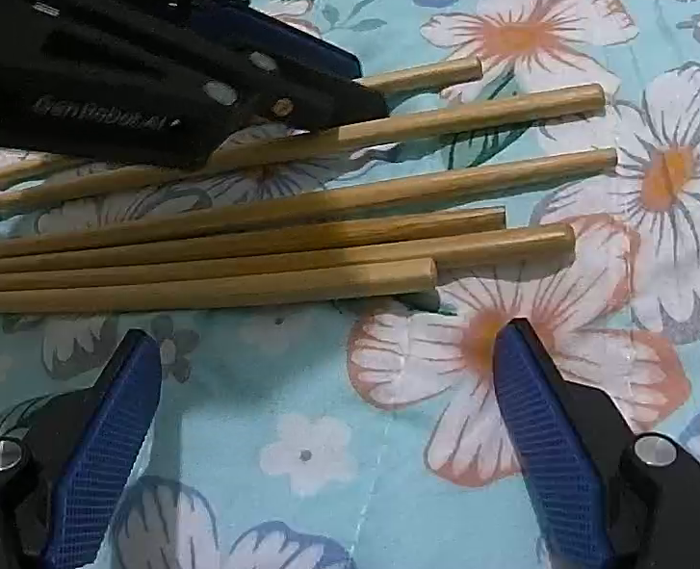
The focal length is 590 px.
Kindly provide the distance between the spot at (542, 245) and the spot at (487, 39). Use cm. 8.2 cm.
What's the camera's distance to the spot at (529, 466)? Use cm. 9.9 cm.
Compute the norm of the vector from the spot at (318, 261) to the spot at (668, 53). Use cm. 11.5 cm.
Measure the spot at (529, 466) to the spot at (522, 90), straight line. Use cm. 10.4 cm.
